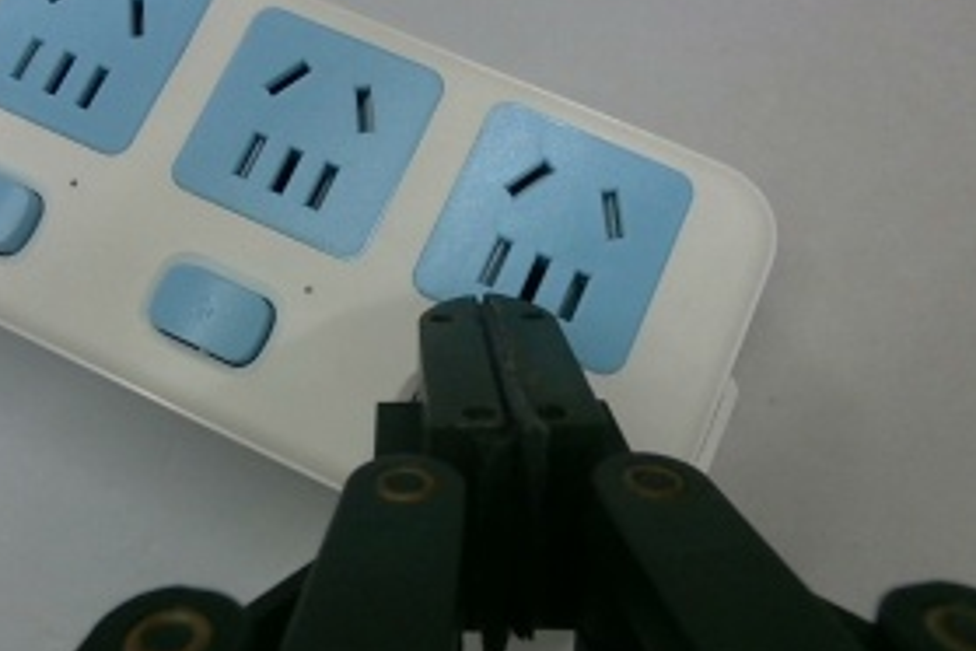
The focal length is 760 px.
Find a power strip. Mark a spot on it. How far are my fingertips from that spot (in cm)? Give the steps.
Where the fingertips would meet: pixel (484, 359), depth ≈ 11.4 cm
Power strip: pixel (166, 159), depth ≈ 12.1 cm
Ahead = object depth - fingertip depth = 12.1 - 11.4 = 0.7 cm
Right of the fingertips ≈ -5.0 cm
Down from the fingertips ≈ -3.1 cm
Total distance = √(ahead² + right² + down²) = √(0.7² + (-5.0)² + (-3.1)²) = 5.9 cm
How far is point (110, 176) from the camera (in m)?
0.121
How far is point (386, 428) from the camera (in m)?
0.090
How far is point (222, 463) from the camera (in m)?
0.141
